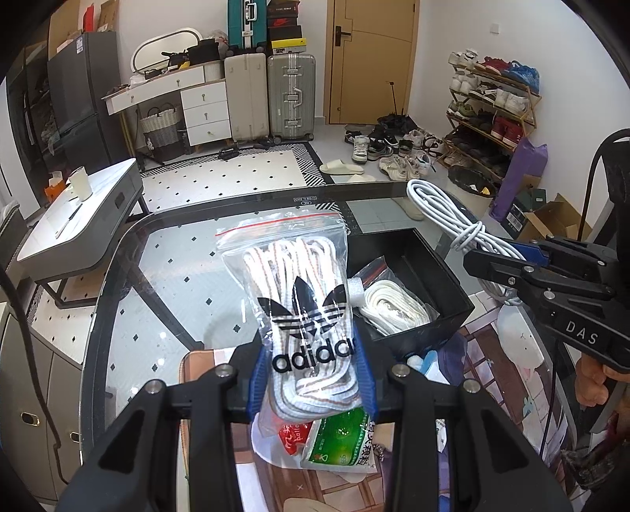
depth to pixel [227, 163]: 1469 millimetres
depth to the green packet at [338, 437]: 146 millimetres
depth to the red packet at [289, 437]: 150 millimetres
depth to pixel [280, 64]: 1232 millimetres
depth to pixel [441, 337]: 196 millimetres
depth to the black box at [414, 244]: 253 millimetres
